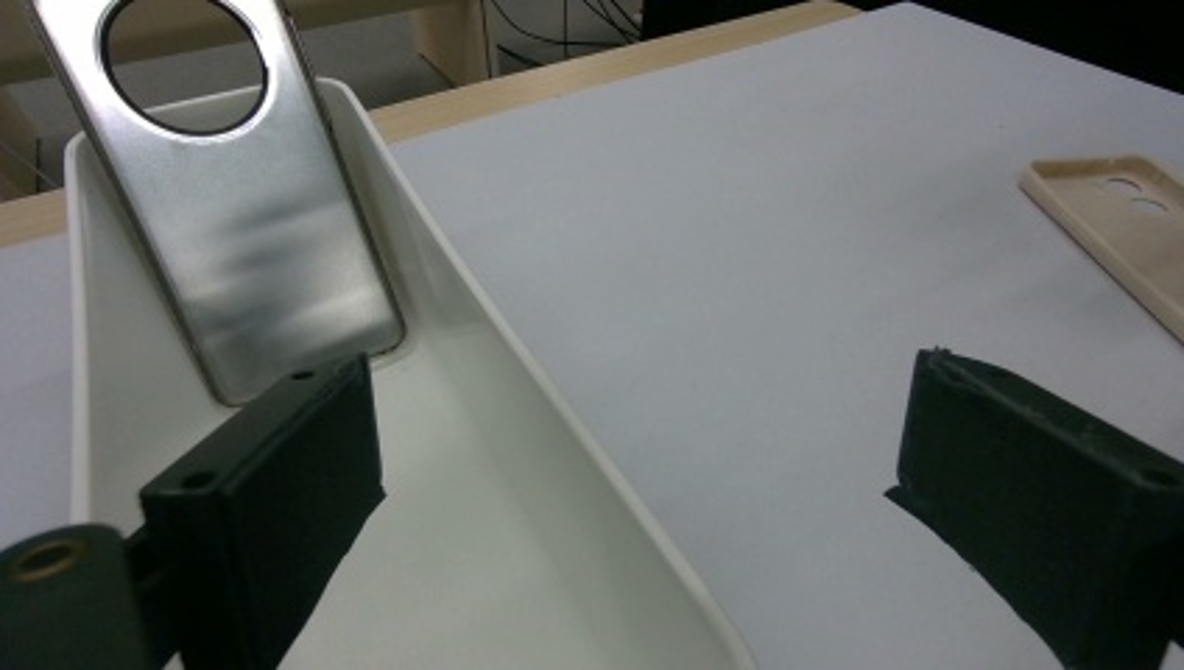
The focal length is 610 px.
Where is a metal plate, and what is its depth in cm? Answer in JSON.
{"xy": [238, 210], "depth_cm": 23.4}
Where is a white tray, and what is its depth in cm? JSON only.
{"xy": [559, 462], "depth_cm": 15.3}
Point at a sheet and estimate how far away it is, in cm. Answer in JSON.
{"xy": [727, 238], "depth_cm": 33.2}
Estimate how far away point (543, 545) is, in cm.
20.6
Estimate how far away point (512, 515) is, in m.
0.22
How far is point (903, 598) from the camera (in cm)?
20.0
